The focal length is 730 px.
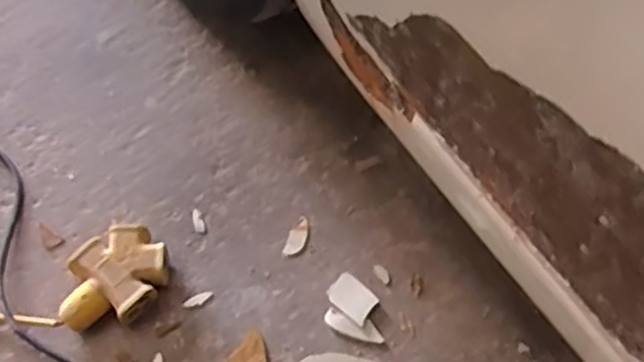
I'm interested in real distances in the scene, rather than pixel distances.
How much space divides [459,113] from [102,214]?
1.570 feet

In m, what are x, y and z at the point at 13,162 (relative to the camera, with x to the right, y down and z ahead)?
(-0.332, -0.020, 0.788)

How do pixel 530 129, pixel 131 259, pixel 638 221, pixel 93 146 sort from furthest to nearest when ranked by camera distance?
1. pixel 93 146
2. pixel 131 259
3. pixel 530 129
4. pixel 638 221

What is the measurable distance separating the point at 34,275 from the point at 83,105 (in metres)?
0.212

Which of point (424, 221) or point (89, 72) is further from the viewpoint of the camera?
point (89, 72)

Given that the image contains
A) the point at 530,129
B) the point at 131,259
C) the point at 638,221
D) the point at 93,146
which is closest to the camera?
the point at 638,221

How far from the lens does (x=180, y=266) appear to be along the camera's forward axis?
75.1 cm

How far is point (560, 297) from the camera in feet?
2.357

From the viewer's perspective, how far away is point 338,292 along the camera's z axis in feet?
2.406

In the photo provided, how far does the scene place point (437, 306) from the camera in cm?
72.8

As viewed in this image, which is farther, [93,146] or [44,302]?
[93,146]

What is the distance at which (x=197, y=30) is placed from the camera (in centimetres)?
90.1

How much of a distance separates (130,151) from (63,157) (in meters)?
0.072

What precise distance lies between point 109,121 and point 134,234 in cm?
17.1

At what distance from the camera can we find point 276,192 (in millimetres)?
798

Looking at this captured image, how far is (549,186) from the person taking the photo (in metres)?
0.366

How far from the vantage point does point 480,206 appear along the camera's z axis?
0.723m

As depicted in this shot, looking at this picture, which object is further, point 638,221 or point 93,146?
point 93,146

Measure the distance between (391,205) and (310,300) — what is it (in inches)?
5.47

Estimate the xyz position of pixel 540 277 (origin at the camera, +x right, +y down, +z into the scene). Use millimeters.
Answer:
(218, 96, 725)

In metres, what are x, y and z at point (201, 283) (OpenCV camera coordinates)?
(-0.123, 0.105, 0.742)

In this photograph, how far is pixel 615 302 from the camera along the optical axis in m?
0.373

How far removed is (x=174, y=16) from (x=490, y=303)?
0.511m
